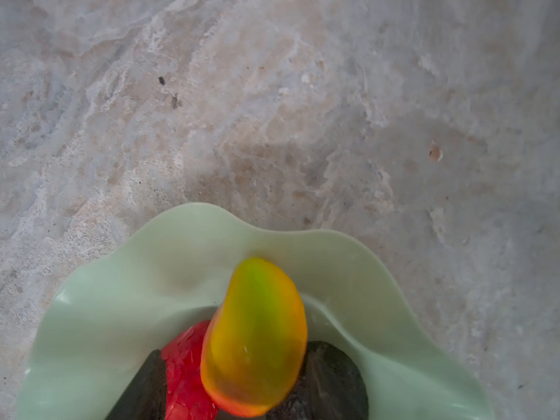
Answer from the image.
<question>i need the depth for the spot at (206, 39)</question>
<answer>7 in</answer>
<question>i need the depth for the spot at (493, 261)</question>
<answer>6 in</answer>
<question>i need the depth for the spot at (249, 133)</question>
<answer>7 in</answer>
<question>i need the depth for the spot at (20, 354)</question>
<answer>7 in</answer>
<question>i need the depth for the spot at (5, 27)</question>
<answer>7 in</answer>
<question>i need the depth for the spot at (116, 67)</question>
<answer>7 in</answer>
